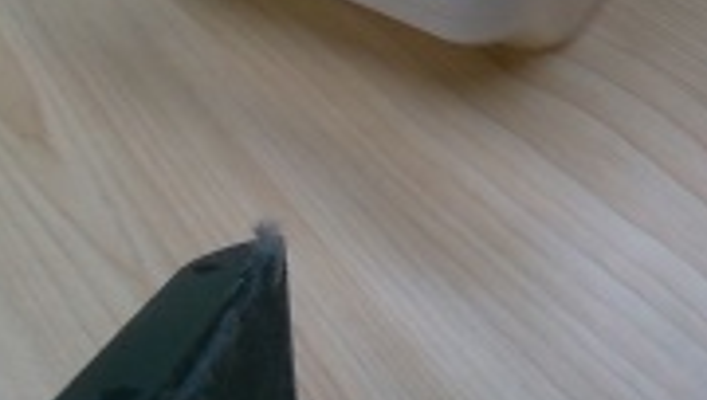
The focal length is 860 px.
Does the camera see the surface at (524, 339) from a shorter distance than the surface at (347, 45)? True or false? true
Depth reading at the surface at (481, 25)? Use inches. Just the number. 7.7
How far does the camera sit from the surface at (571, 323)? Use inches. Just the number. 7.5
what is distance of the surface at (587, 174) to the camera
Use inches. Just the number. 8.4
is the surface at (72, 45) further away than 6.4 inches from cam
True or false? true
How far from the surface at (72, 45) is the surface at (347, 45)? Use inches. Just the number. 3.0
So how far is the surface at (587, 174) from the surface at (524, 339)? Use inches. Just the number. 1.9
